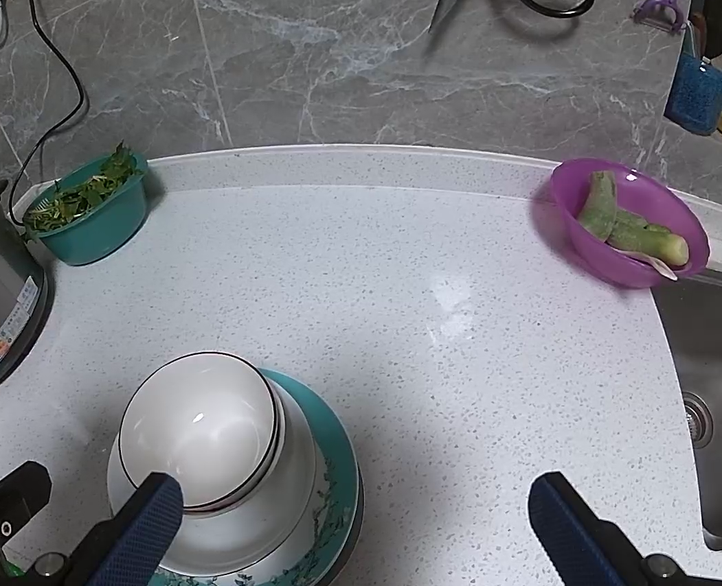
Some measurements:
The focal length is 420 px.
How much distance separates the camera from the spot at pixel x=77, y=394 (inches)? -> 14.8 inches or so.
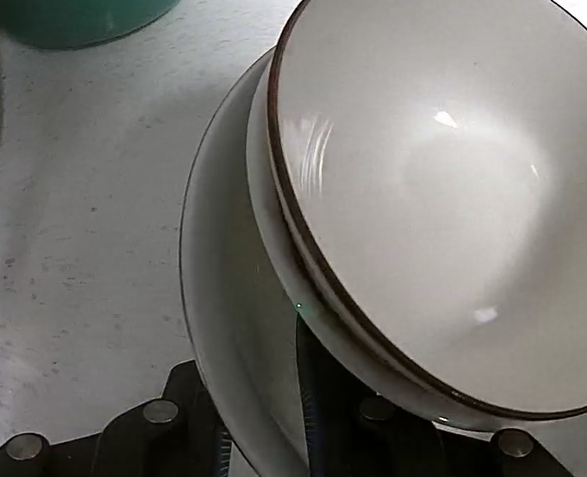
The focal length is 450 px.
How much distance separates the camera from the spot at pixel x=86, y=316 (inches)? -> 9.1 inches or so.
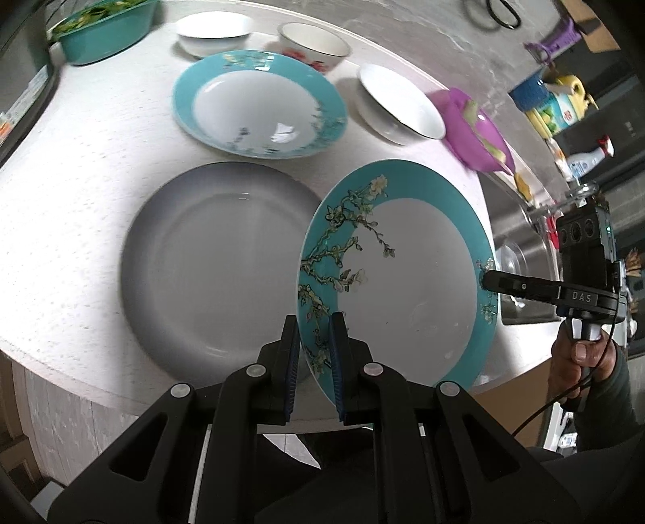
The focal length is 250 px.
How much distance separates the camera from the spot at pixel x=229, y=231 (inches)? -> 9.2 inches or so.
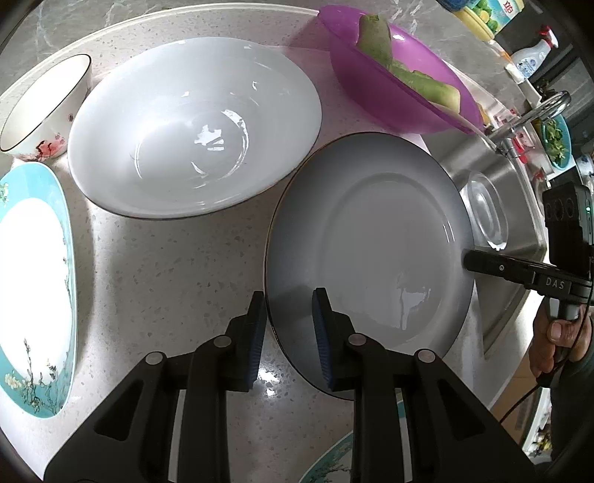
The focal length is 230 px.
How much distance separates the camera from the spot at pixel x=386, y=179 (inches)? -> 5.6 inches or so.
